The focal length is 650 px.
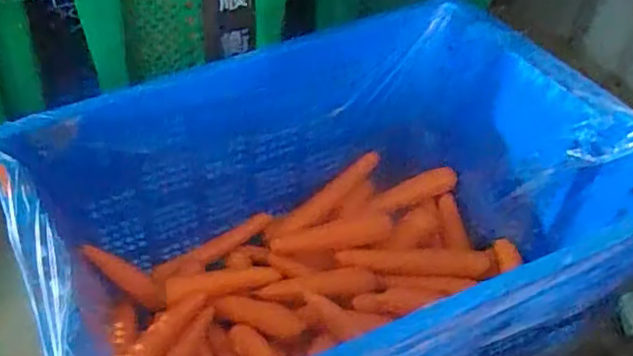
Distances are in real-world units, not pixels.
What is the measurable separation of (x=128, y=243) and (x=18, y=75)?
1.030 feet

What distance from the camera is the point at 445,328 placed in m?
0.511

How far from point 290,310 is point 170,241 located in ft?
0.617

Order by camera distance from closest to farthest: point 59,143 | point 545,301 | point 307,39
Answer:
point 545,301, point 59,143, point 307,39

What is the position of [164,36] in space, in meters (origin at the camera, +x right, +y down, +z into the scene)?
(-0.241, -0.220, 1.007)

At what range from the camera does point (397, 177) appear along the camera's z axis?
901 mm

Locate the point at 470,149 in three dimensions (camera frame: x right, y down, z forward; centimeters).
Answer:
(18.8, -3.3, 85.6)

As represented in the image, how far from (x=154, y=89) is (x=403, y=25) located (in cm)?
30.7

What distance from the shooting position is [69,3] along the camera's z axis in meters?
1.188

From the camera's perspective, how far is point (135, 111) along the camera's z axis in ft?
2.254

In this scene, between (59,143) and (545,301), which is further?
(59,143)

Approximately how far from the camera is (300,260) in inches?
33.01

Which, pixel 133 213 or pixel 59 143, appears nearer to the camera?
pixel 59 143

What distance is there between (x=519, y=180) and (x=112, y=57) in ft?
2.142

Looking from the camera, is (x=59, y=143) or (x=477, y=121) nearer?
(x=59, y=143)

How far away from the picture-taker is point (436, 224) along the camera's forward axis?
0.851m

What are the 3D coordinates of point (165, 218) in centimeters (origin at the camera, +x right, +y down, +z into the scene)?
(-19.7, 5.4, 82.0)

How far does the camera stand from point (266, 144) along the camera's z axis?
84.0 cm

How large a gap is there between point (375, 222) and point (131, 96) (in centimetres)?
35.9

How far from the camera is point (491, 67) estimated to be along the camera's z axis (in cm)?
78.6

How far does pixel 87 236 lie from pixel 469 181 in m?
0.480

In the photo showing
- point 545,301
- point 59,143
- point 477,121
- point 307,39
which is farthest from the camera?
point 477,121

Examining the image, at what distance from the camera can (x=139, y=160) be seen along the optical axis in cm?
74.0
